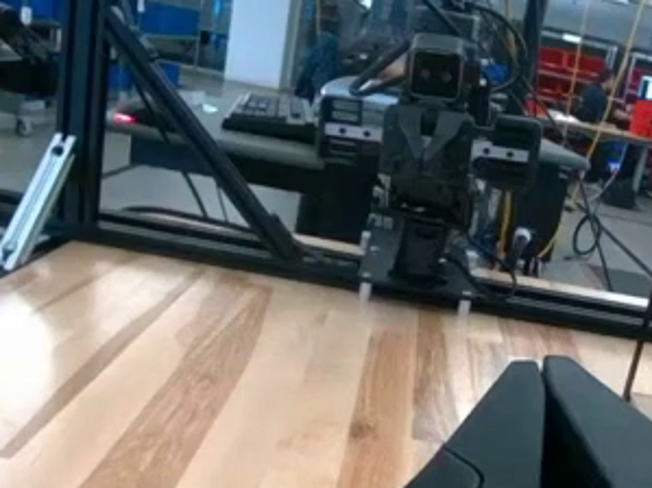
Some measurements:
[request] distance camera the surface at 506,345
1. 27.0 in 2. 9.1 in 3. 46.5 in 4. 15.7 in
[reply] 1
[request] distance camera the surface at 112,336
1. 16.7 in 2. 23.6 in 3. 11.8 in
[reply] 2
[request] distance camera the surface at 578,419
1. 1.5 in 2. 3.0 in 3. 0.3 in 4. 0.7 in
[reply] 2
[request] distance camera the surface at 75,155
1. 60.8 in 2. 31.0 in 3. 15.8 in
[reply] 2
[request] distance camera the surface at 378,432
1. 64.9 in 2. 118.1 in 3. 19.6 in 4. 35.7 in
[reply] 3
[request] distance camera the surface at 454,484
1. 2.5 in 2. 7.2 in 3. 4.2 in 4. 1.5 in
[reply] 1
